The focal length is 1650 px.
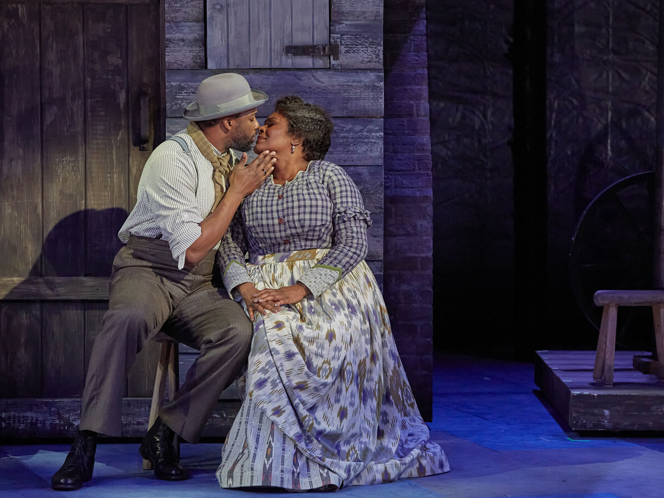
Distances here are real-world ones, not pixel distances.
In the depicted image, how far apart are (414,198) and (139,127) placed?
1727mm

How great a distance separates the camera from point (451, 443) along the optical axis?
277 inches

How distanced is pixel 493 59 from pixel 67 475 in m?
8.21

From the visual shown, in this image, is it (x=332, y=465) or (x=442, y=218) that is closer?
(x=332, y=465)

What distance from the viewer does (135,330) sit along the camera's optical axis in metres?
5.69

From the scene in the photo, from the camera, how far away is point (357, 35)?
23.5ft

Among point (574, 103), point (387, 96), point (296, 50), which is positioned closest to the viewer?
point (296, 50)

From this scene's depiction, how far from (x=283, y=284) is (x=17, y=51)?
1.90 metres

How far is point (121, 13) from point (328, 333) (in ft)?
7.09

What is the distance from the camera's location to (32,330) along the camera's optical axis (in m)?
7.30

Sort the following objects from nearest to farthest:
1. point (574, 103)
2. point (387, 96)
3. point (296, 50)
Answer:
1. point (296, 50)
2. point (387, 96)
3. point (574, 103)

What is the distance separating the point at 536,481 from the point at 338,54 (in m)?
2.28

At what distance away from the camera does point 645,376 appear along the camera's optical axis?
802 centimetres

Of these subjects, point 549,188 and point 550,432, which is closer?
point 550,432

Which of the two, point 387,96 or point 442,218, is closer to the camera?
point 387,96

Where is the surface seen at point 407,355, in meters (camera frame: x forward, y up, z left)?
(8.17, -0.53, -0.38)

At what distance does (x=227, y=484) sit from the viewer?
18.2 feet

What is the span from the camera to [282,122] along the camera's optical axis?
250 inches

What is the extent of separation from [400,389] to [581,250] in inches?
262

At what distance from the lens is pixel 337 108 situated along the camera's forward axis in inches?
281

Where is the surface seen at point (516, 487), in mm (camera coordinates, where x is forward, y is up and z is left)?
(5547, -803, -621)

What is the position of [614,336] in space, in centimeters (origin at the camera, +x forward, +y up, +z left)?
(757, -40, -130)

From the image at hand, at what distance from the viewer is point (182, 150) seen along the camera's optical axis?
6129mm
